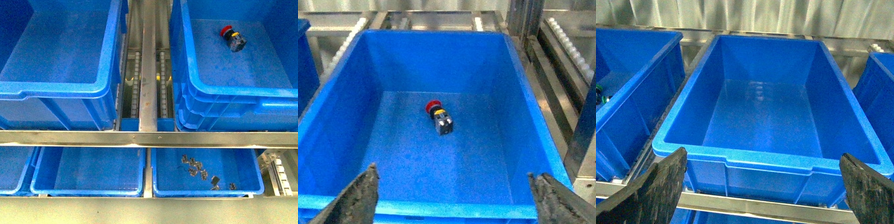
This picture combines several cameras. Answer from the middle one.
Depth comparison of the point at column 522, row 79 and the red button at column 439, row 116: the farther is the red button at column 439, row 116.
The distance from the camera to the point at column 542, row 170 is 33cm.
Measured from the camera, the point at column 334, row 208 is 7cm away.
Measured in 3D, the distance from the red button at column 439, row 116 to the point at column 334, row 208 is 51cm.
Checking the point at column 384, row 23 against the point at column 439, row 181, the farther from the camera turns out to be the point at column 384, row 23.
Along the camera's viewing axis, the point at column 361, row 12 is 113cm out.
